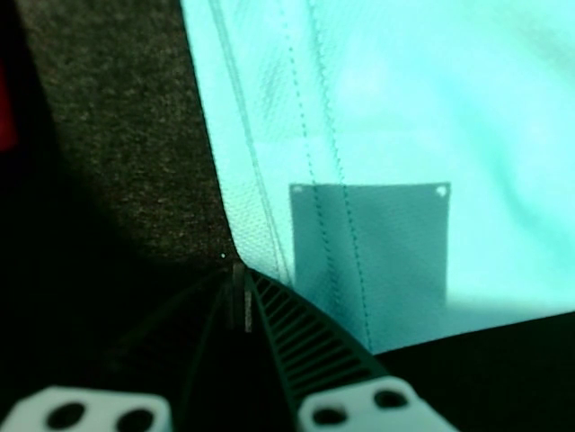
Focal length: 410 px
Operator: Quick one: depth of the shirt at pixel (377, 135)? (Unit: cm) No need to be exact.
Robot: ~13 cm
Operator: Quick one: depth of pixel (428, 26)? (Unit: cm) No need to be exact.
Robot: ~12 cm
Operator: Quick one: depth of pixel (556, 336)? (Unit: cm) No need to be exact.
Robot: ~14 cm
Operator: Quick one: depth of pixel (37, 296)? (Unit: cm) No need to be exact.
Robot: ~13 cm
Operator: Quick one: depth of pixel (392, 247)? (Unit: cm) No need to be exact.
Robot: ~13 cm
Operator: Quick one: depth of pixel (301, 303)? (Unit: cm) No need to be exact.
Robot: ~11 cm
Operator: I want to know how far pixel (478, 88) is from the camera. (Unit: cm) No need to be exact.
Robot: ~12 cm
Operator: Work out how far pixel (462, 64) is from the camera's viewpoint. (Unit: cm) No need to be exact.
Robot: ~12 cm
